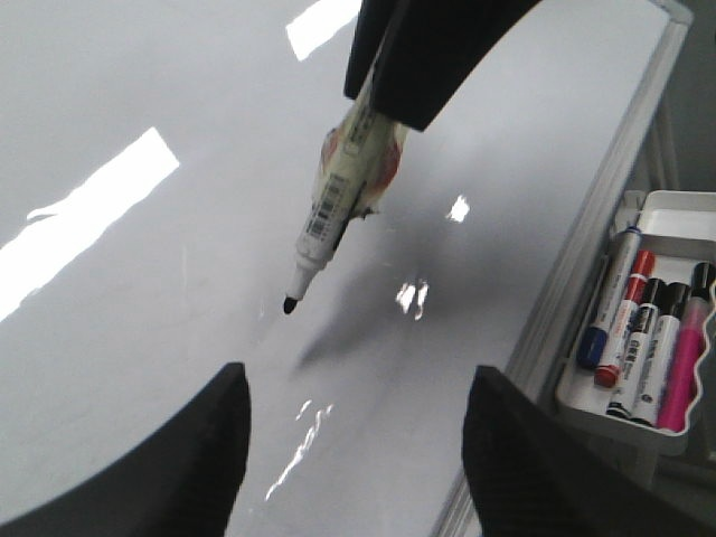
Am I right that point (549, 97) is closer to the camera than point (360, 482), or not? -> no
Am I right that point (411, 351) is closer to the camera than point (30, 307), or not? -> no
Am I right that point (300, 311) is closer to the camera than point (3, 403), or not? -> no
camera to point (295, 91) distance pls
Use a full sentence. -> The distance from the camera to point (295, 91) is 0.304m.
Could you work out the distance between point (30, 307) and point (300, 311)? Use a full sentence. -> Point (300, 311) lies at a distance from point (30, 307) of about 0.104m.
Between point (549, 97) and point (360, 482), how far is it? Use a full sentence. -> The real-world distance between point (360, 482) and point (549, 97) is approximately 0.284m.
